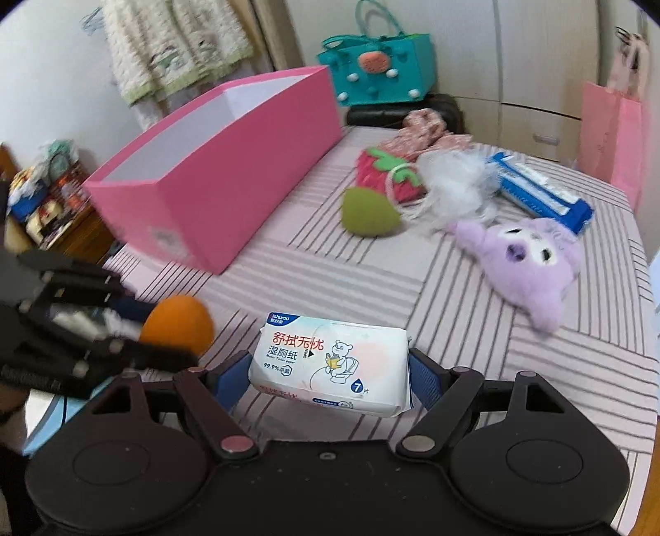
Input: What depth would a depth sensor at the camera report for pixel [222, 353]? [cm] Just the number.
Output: 21.6
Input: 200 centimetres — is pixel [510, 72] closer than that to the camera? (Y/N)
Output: Y
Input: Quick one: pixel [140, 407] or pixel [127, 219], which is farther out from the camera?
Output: pixel [127, 219]
